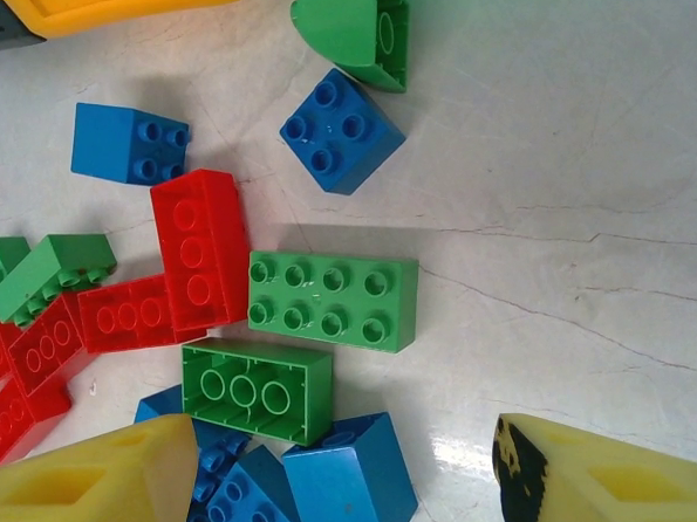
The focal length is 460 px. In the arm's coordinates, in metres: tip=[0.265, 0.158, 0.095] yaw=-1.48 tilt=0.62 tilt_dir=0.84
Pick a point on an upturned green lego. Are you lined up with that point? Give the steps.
Upturned green lego: pixel (255, 390)
Where the gripper would land if it went straight down: (444, 355)
Offset right in the picture ≈ -0.070 m
Offset up in the picture ≈ -0.015 m
Picture right, in the arm's axes = (cos(yaw), sin(yaw)) = (cos(-1.48), sin(-1.48)) = (0.091, -0.996)
Picture up, in the arm's axes = (-sin(yaw), cos(yaw)) = (0.996, 0.091)
Move = offset right × picture right + offset up × picture up = -0.070 × (0.091, -0.996) + (-0.015) × (0.996, 0.091) = (-0.021, 0.068) m
Target = tip + move = (0.265, 0.158) + (-0.021, 0.068) = (0.244, 0.226) m
Length of the move = √((-0.021)² + 0.068²) = 0.071 m
Lined up (within 0.02 m)? 0.071 ≥ 0.02, so no
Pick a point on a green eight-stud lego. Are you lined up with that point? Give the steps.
Green eight-stud lego: pixel (332, 301)
Where the gripper would land if it went straight down: (444, 355)
Offset right in the picture ≈ -0.036 m
Offset up in the picture ≈ 0.021 m
Picture right, in the arm's axes = (cos(yaw), sin(yaw)) = (cos(-1.48), sin(-1.48)) = (0.091, -0.996)
Picture up, in the arm's axes = (-sin(yaw), cos(yaw)) = (0.996, 0.091)
Move = offset right × picture right + offset up × picture up = -0.036 × (0.091, -0.996) + 0.021 × (0.996, 0.091) = (0.018, 0.038) m
Target = tip + move = (0.265, 0.158) + (0.018, 0.038) = (0.283, 0.196) m
Length of the move = √(0.018² + 0.038²) = 0.042 m
Lined up (within 0.02 m)? 0.042 ≥ 0.02, so no
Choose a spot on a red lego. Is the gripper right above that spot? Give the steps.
Red lego: pixel (202, 248)
Where the gripper would land if it went straight down: (444, 355)
Offset right in the picture ≈ -0.094 m
Offset up in the picture ≈ 0.041 m
Picture right, in the arm's axes = (cos(yaw), sin(yaw)) = (cos(-1.48), sin(-1.48)) = (0.091, -0.996)
Picture up, in the arm's axes = (-sin(yaw), cos(yaw)) = (0.996, 0.091)
Move = offset right × picture right + offset up × picture up = -0.094 × (0.091, -0.996) + 0.041 × (0.996, 0.091) = (0.032, 0.097) m
Target = tip + move = (0.265, 0.158) + (0.032, 0.097) = (0.297, 0.255) m
Length of the move = √(0.032² + 0.097²) = 0.102 m
Lined up (within 0.02 m)? 0.102 ≥ 0.02, so no
